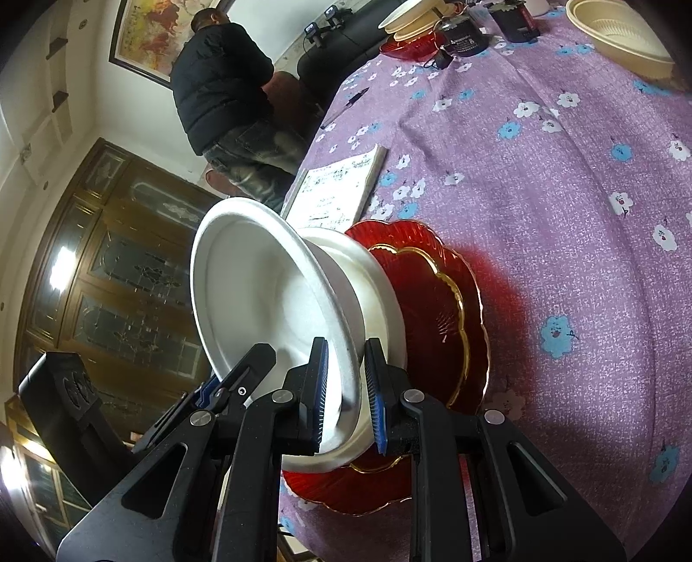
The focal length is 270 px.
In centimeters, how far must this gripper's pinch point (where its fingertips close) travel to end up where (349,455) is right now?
5.0

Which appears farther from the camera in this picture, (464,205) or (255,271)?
(464,205)

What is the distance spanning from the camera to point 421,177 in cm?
23.3

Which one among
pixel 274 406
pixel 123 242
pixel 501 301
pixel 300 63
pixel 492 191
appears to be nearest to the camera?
pixel 274 406

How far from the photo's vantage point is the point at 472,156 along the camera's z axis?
194 mm

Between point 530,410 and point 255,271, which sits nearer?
point 530,410

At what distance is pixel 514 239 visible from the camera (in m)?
0.15

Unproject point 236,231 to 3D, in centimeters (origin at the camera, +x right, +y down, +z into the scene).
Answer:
(-5.9, -2.9, 13.8)

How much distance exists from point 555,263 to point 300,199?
356 mm

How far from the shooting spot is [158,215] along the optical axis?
98.43 inches

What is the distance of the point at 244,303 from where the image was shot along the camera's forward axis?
172 mm

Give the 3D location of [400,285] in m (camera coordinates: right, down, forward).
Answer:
(0.039, 0.001, 0.178)

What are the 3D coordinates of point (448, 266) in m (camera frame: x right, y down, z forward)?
(0.059, -0.010, 0.141)

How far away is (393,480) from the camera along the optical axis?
0.11 meters

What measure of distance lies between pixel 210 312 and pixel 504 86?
1.117 feet

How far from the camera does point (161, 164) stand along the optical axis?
8.097ft

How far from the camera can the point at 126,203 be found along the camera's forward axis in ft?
7.25

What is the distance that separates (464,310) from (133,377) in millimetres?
3211

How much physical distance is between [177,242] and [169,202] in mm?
515

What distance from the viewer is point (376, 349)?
0.11 metres

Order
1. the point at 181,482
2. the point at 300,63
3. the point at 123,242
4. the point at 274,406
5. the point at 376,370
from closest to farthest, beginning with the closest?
the point at 181,482, the point at 274,406, the point at 376,370, the point at 300,63, the point at 123,242

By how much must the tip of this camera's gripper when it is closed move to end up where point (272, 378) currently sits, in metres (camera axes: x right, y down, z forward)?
(-0.050, 0.030, 0.044)

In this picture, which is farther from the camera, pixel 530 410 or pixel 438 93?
pixel 438 93

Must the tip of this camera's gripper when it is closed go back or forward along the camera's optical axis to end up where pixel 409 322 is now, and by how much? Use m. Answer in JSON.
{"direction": "forward", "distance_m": 0.037}

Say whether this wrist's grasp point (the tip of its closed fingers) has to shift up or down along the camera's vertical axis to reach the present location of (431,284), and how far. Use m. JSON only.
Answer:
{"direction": "up", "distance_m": 0.036}

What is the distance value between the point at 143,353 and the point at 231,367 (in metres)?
3.01

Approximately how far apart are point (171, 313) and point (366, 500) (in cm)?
307.5
